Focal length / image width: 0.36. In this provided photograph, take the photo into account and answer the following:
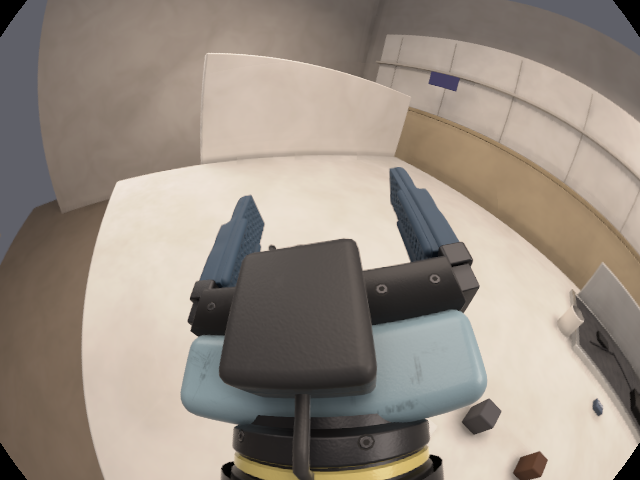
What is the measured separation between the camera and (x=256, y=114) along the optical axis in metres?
1.052

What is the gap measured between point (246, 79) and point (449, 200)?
136.5cm

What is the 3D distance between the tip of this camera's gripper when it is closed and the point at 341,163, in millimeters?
1313

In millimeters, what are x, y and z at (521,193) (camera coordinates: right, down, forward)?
(1481, -342, 1191)

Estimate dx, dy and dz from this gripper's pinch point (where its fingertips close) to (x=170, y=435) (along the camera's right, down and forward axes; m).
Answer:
(-0.241, 0.343, 0.056)

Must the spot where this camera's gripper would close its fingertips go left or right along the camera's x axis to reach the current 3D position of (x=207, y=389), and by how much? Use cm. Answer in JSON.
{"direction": "left", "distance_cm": 3.5}

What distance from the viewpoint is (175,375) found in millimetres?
300

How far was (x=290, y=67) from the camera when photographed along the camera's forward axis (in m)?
0.971

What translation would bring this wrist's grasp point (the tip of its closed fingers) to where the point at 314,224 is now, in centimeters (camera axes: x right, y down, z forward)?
(-2.0, -2.2, 60.7)

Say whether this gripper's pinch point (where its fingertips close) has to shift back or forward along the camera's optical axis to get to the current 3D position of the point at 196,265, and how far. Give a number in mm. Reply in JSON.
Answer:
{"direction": "forward", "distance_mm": 363}

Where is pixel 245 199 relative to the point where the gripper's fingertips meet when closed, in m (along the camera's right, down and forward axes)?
(-0.052, 0.002, -0.007)

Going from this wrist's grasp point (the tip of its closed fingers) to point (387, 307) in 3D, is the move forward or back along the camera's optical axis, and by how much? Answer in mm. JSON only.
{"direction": "back", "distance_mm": 92}

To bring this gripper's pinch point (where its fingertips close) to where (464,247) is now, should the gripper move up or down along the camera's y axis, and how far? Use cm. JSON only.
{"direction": "down", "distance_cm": 3.3}

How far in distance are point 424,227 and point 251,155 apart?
4.152 ft

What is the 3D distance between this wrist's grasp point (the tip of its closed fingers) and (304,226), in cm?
58.9

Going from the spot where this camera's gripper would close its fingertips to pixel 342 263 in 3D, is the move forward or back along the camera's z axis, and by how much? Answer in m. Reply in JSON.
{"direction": "back", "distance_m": 0.105}

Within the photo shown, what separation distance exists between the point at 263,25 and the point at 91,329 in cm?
292.5

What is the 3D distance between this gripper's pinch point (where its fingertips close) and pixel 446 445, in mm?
489

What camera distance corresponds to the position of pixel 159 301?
0.409m

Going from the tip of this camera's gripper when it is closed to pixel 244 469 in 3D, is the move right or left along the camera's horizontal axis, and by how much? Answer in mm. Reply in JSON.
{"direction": "left", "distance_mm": 21}
